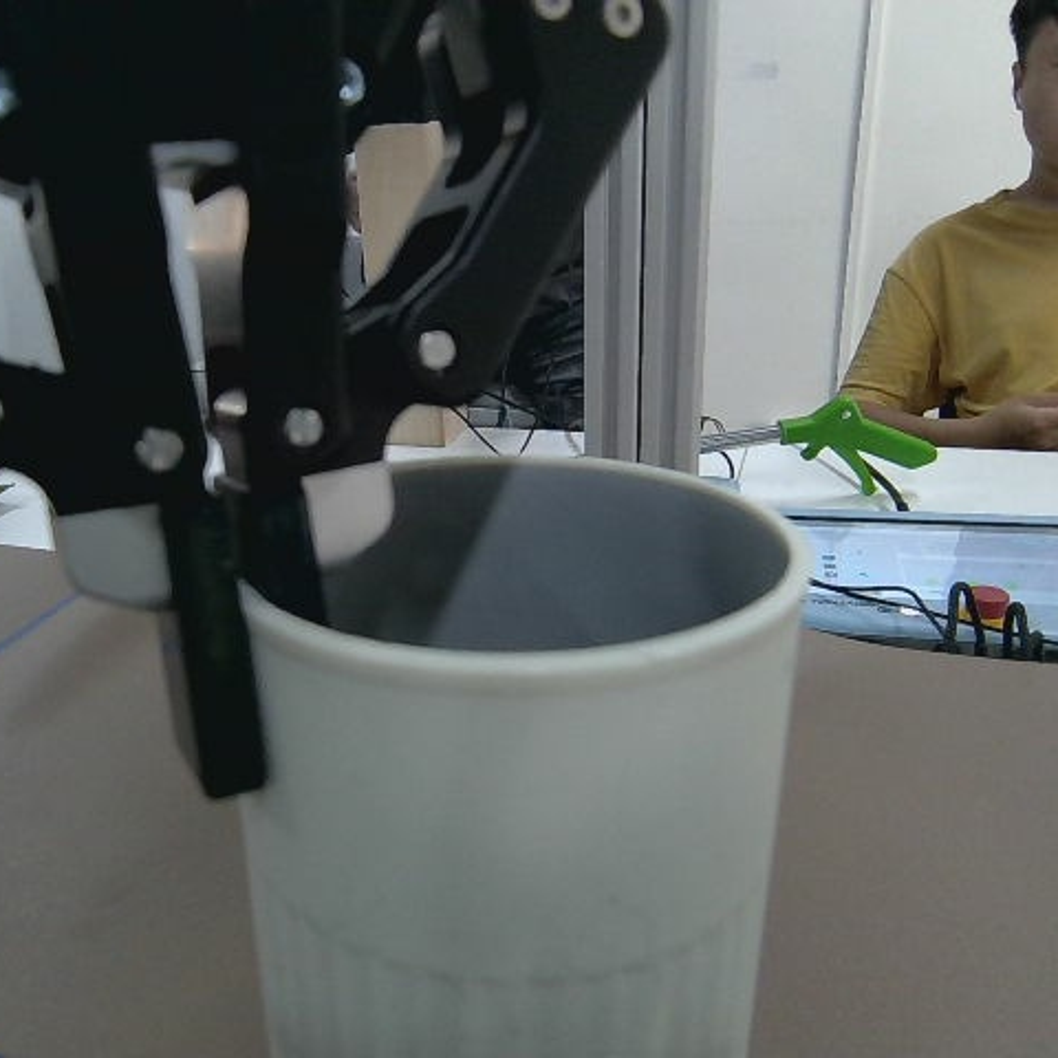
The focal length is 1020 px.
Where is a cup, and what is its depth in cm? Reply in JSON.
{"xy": [512, 821], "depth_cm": 10.8}
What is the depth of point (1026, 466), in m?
1.11
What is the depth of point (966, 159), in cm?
210.9
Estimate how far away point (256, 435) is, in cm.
12.2
